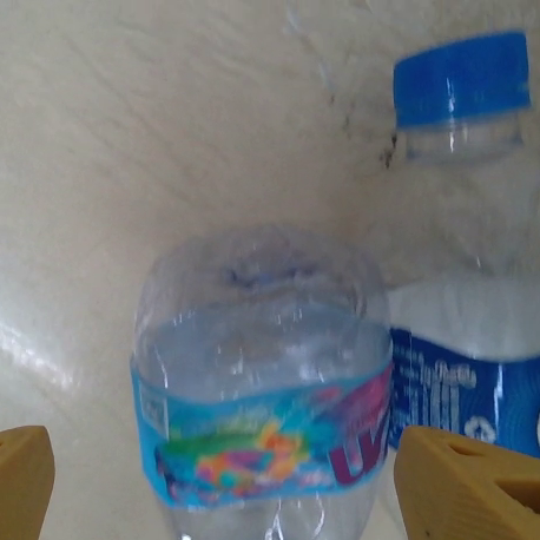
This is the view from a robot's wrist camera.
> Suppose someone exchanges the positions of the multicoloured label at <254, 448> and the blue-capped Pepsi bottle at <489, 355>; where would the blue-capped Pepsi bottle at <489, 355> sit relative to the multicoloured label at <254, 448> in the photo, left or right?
left
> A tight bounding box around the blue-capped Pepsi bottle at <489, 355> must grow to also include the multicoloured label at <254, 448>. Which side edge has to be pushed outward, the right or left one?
left
